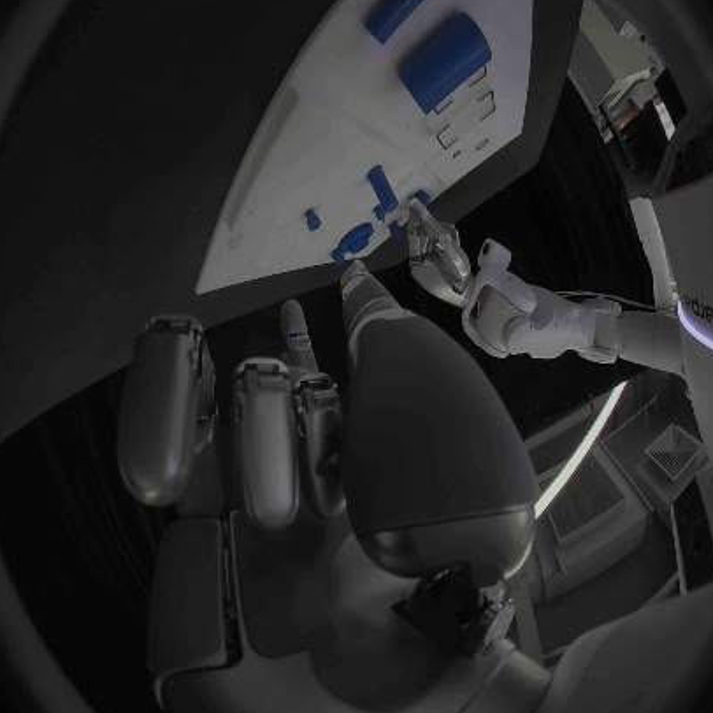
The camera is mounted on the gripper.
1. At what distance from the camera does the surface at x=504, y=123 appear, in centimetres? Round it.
The depth is 23 cm.
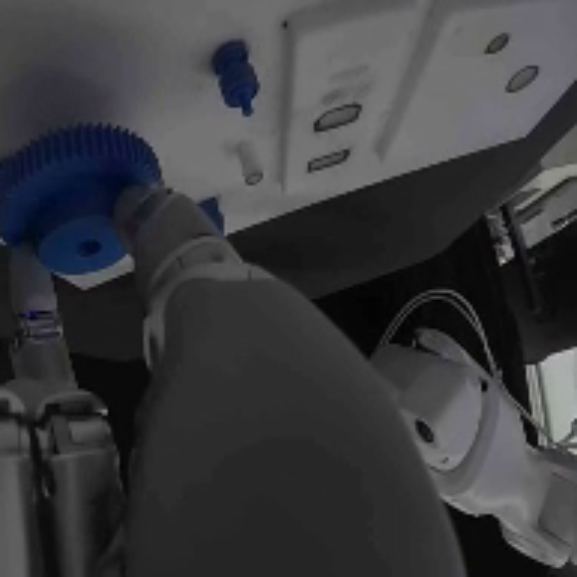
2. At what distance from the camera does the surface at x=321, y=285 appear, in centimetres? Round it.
The depth is 60 cm.
